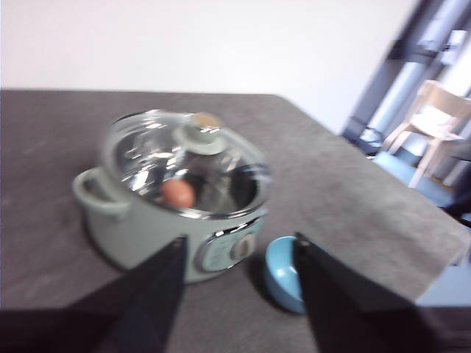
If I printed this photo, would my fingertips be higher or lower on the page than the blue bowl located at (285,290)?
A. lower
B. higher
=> B
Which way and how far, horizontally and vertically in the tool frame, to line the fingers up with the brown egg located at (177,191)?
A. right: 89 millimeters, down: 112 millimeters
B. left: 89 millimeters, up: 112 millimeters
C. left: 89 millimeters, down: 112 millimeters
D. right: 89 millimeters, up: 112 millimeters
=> C
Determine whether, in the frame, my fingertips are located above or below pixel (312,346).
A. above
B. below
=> A
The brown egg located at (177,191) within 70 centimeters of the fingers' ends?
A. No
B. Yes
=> B
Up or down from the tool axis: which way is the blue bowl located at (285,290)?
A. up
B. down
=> B
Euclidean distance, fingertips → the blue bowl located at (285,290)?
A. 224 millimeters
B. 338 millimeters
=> B
